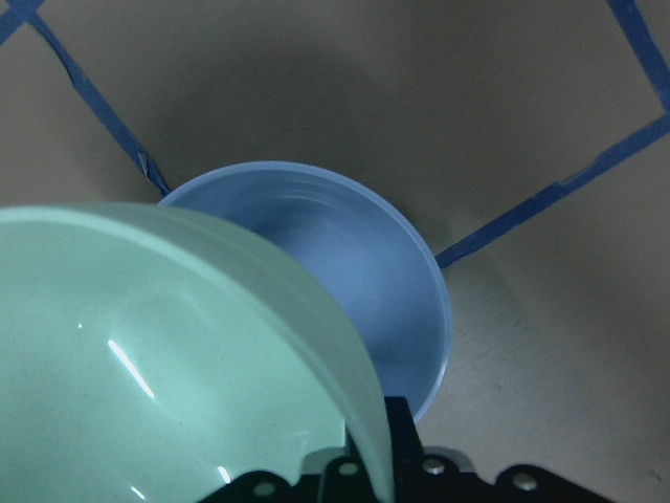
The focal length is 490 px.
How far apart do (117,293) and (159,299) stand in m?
0.015

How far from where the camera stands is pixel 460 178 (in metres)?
0.256

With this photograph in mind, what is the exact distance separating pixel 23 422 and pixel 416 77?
223 mm

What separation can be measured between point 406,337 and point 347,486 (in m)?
0.140

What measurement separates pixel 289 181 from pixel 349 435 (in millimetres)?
125

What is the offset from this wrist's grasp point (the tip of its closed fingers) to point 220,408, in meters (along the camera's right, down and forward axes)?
(-0.058, 0.003, 0.029)

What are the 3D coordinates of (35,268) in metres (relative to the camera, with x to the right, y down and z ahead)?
(-0.100, 0.005, 0.161)

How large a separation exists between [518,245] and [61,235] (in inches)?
8.51

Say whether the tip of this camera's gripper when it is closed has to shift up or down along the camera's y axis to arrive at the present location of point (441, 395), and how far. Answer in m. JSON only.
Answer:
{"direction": "down", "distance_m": 0.029}

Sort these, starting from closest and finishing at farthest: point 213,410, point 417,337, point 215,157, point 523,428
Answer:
point 213,410, point 417,337, point 215,157, point 523,428

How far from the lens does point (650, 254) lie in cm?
25.9

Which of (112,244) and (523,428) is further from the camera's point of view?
(523,428)

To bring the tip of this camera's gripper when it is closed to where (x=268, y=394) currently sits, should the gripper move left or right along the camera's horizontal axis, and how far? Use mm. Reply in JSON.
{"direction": "left", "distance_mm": 39}

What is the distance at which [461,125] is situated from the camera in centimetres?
24.8

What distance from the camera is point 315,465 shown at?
122 millimetres

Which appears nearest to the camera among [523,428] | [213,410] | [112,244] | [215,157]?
[112,244]

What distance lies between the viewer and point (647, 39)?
0.753ft

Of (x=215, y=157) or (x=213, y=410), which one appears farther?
(x=215, y=157)

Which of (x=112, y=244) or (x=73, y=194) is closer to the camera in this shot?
(x=112, y=244)

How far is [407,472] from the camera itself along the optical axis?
112 mm

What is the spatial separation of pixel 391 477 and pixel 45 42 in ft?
0.891

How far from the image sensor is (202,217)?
0.504ft

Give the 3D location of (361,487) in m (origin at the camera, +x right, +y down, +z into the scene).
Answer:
(0.005, 0.051, 0.106)

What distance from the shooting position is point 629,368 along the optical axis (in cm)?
28.0

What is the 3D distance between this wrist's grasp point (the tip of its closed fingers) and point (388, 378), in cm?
8.7

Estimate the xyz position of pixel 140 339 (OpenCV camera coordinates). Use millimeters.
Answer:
(-76, 33, 187)

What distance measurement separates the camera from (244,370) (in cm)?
18.5
